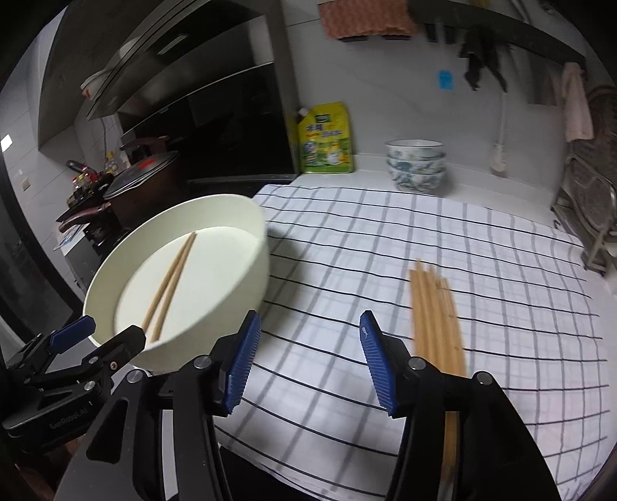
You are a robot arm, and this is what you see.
Work out how far pixel x=178, y=83 is from pixel x=385, y=177. (in metres) Roughly is fine.
0.64
Pixel x=340, y=369 and pixel x=131, y=138: distance? (in metres) Roughly is fine.
1.10
From the camera's point of view, is pixel x=385, y=177 or pixel x=377, y=429 farther away?
pixel x=385, y=177
camera to pixel x=370, y=227 distance pls
(in metres) Roughly is fine.
0.36
Which of pixel x=131, y=138 and pixel x=321, y=294 is at the greater distance from the camera?
pixel x=131, y=138
How far apart, point to point, are pixel x=377, y=429 and pixel x=370, y=227? (in metres) Roughly is fine.
0.28
From this vantage point, how far off is pixel x=340, y=369? (in metres) Roughly is fine.
0.21
